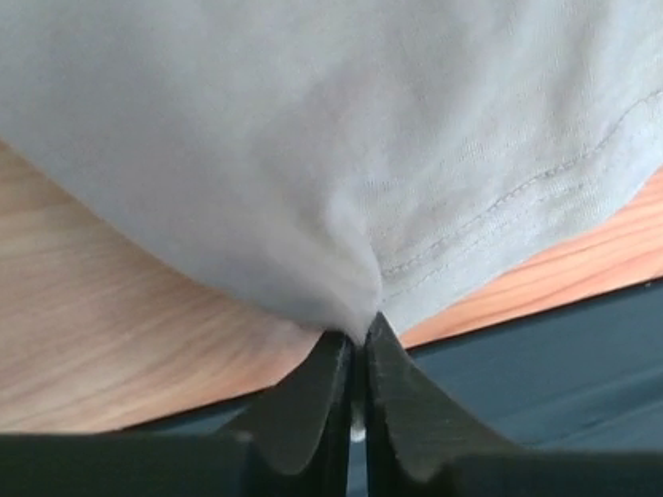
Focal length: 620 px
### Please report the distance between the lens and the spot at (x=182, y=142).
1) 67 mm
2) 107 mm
2) 107 mm

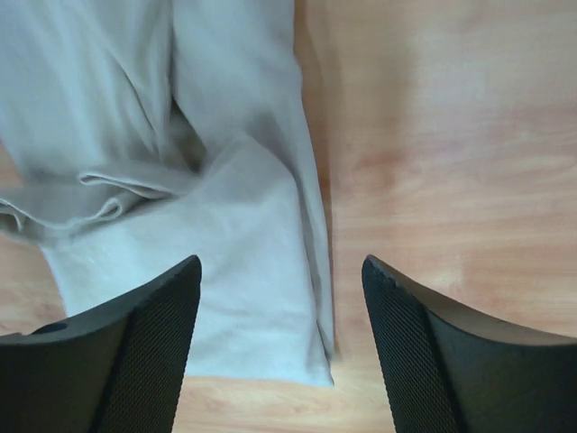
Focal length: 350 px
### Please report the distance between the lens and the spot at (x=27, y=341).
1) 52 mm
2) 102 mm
1) 52 mm

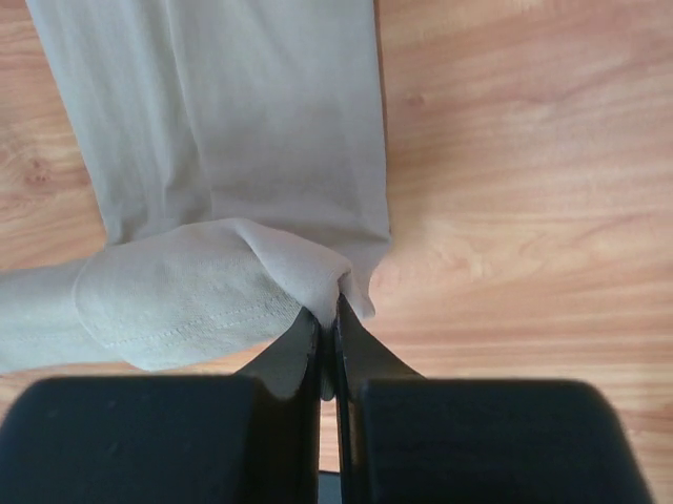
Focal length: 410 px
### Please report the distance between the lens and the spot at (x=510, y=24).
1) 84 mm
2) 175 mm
2) 175 mm

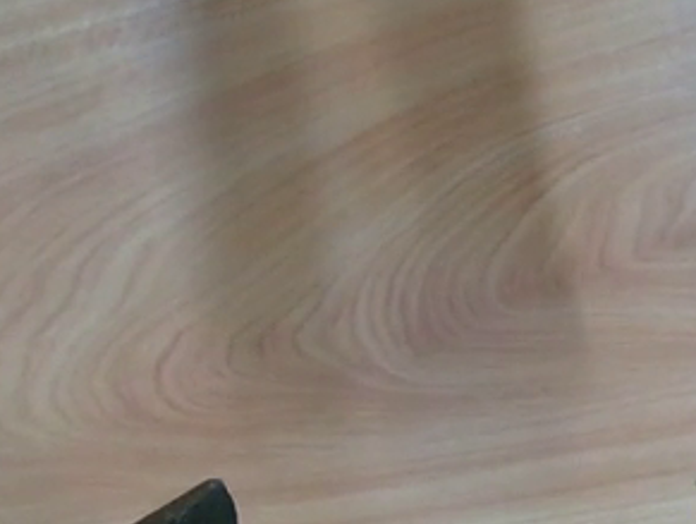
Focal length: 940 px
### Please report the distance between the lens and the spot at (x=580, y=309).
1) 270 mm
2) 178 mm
2) 178 mm

